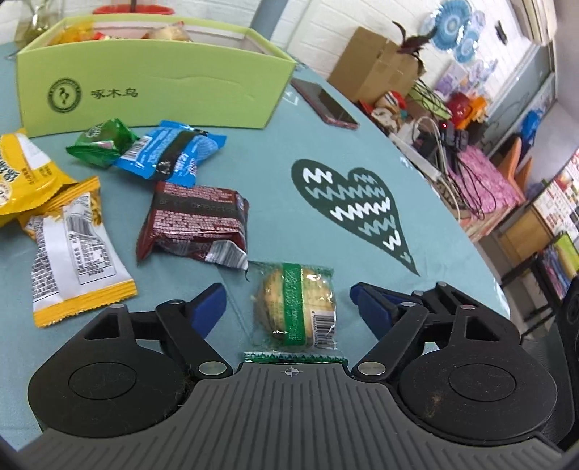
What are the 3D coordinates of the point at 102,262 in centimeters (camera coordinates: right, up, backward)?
(-10.4, -1.9, -11.8)

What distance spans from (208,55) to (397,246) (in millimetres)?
268

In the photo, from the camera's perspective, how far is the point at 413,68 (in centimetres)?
75.9

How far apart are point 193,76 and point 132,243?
0.529 ft

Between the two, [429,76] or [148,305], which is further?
[429,76]

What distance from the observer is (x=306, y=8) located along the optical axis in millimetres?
606

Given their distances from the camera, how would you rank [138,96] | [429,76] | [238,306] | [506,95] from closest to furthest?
[238,306], [138,96], [429,76], [506,95]

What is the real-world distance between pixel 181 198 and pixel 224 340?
93mm

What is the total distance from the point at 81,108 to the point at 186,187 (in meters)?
0.144

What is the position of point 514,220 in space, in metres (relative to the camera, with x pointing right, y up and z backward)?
(2.170, 0.064, -2.015)

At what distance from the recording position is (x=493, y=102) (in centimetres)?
149.7

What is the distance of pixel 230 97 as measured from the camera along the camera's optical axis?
24.8 centimetres

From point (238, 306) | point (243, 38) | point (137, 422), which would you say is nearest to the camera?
point (137, 422)

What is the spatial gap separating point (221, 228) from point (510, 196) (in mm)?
1871

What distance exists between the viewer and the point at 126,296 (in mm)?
126

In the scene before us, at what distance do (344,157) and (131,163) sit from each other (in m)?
0.263

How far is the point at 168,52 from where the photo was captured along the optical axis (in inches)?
7.01

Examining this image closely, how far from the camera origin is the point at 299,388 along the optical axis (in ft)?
0.177

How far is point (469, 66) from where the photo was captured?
108.1cm

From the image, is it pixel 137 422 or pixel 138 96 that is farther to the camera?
pixel 138 96

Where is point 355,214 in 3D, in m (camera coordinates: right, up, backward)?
(0.064, 0.013, -0.276)

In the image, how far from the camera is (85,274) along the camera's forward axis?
110 mm

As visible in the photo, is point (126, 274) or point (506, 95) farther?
point (506, 95)
